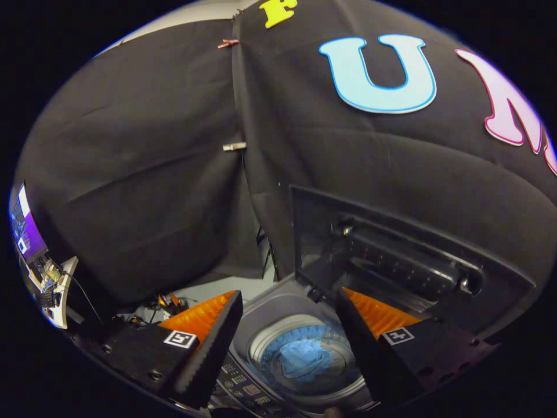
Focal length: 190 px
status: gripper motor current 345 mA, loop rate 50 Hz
Question: How far back from the lens is the point @ (261,313)? Answer in a sentence.
Answer: The estimated depth of the point @ (261,313) from the camera is 12.3 inches.

Question: Please compare the spot at (310,98) and the spot at (222,187) and say which is nearer to the camera. Answer in a sentence.
Answer: When the spot at (310,98) and the spot at (222,187) are compared by distance to the camera, the closer is the spot at (310,98).

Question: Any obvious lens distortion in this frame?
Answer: Yes, it's a strong fisheye view with black corners.

Question: At what distance from the camera does the spot at (290,141) appear? Tell me briefly.
Answer: The scene depth at the spot at (290,141) is 25.5 inches.

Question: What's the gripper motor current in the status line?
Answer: 345 mA

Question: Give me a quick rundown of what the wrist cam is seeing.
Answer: Two dark gripper fingers with orange parts and square black-and-white markers reach in over a dark machine with its lid open and something blue inside. Black fabric hangs behind it, held with clips and decorated with big colourful letters. A desk with a lit screen shows at the left edge.

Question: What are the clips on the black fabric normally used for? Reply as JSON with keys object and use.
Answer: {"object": "clip", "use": "holding fabric or laundry in place"}

Question: Please report the distance between the lens and the spot at (257,159). Answer in a sentence.
Answer: In camera coordinates, the spot at (257,159) has a depth of 30.9 inches.

